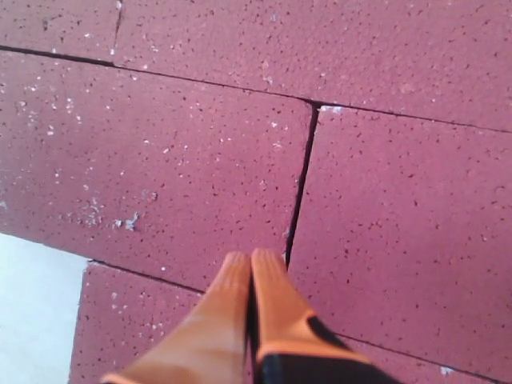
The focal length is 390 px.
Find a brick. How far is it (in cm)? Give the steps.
Position in the image: (402, 244)
Opposite edges: (396, 350), (432, 122)
Apparent size = √((432 - 396)² + (350 - 122)²) = 231 px
Physical size ≈ 11.9 cm
Distance = focal length × physical size / apparent size = 390 × 11.9 / 231 = 20.1 cm
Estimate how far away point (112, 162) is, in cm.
24.4
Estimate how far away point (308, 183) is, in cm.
21.6
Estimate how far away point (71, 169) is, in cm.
25.2
